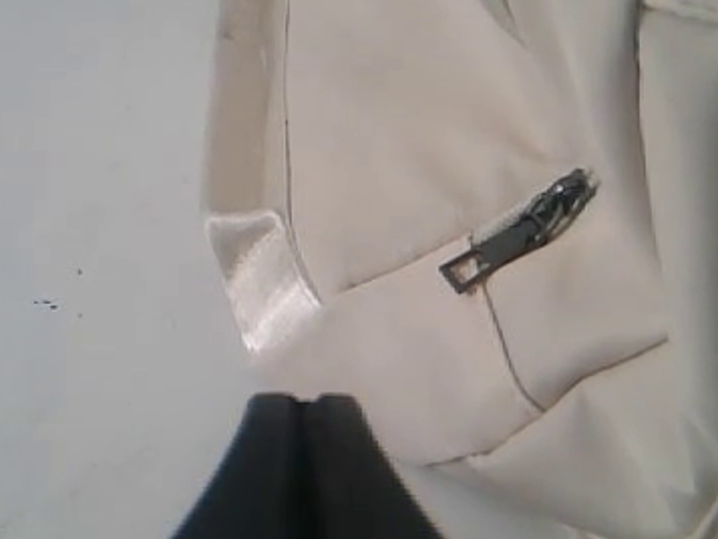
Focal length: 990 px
| depth separation pixel (425, 320) to pixel (113, 437) | 3.9 cm. |
| viewer distance to pixel (672, 212) | 16.6 cm. |
| distance between pixel (425, 320) and pixel (503, 407) | 3.0 cm. |
| pixel (43, 5) vs pixel (409, 405) depth delta | 20.2 cm. |
| depth reading for pixel (503, 407) | 22.5 cm. |
